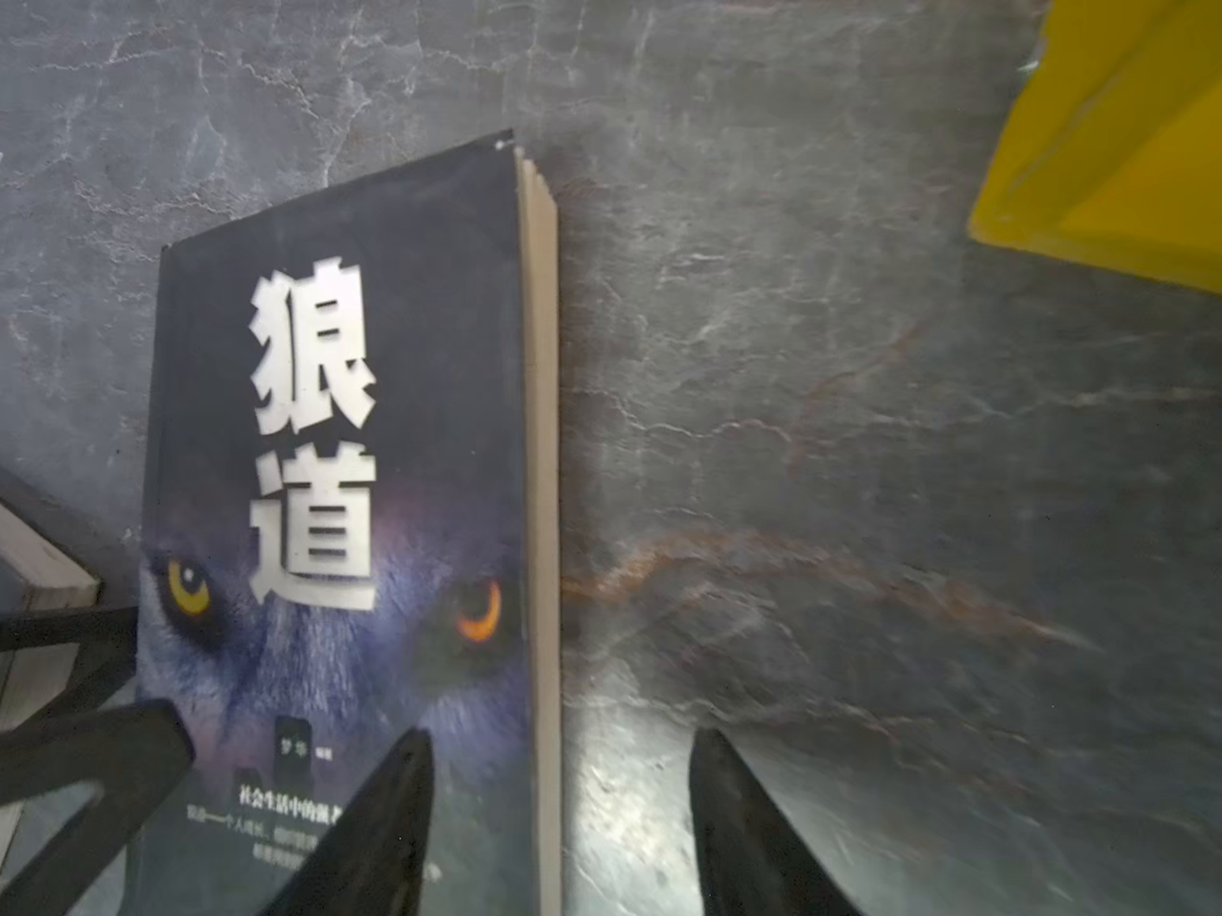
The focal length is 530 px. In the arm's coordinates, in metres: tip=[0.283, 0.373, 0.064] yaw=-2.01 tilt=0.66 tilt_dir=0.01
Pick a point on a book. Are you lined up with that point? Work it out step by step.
Book: pixel (349, 521)
Going straight down, the gripper lands at: (615, 679)
Offset right in the picture: about -0.072 m
Offset up in the picture: about 0.039 m
Picture right, in the arm's axes = (cos(yaw), sin(yaw)) = (cos(-2.01), sin(-2.01)) = (-0.425, -0.905)
Picture up, in the arm's axes = (-sin(yaw), cos(yaw)) = (0.905, -0.425)
Move = offset right * picture right + offset up * picture up = -0.072 * (-0.425, -0.905) + 0.039 * (0.905, -0.425) = (0.066, 0.049) m
Target = tip + move = (0.283, 0.373) + (0.066, 0.049) = (0.349, 0.422) m
Distance to move = sqrt(0.066^2 + 0.049^2) = 0.082 m
Lined up (within 0.02 m)? 0.082 >= 0.02, so no
